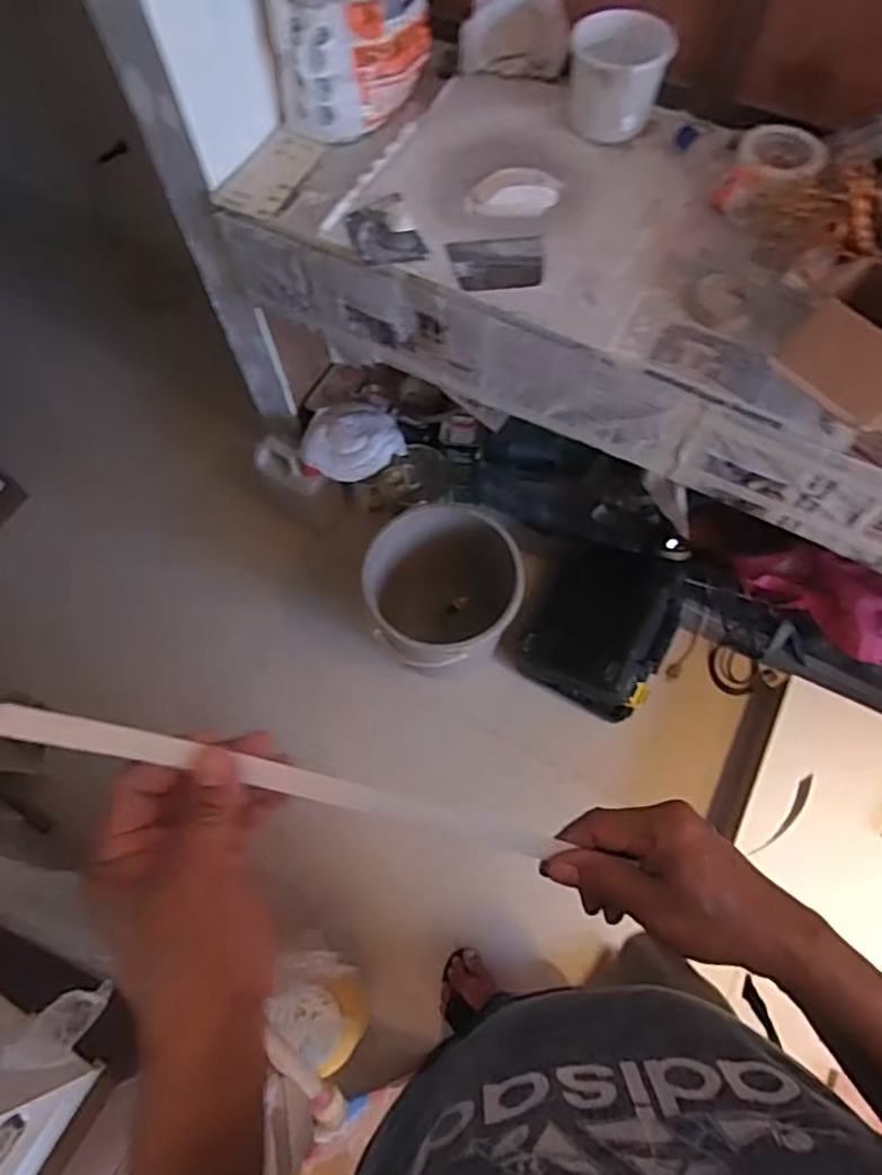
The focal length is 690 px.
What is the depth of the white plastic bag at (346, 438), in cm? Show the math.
Edge pixels: (299, 445), (406, 446)
True span ≈ 23.4 cm
Apparent span = √((406 - 299)² + (446 - 445)²) = 107 px
Distance = focal length · true span / apparent span = 690 · 23.4 / 107 = 150.9 cm
